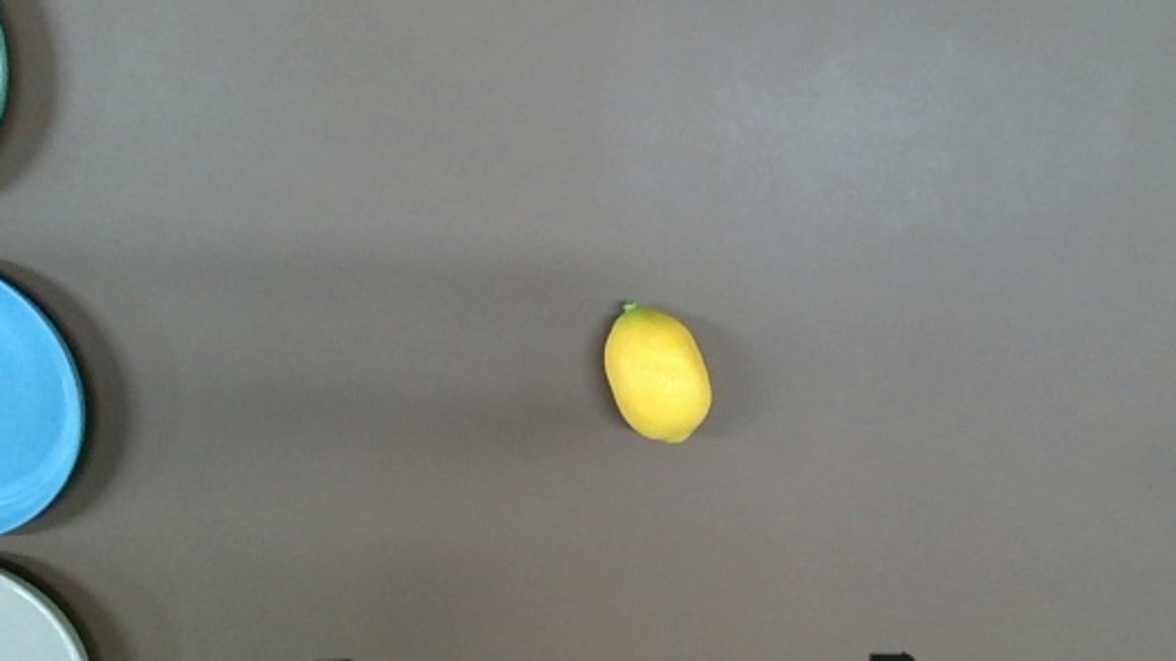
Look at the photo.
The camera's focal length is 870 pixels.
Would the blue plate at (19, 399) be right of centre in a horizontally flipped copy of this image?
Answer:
Yes
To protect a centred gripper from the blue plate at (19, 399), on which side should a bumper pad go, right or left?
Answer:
Left
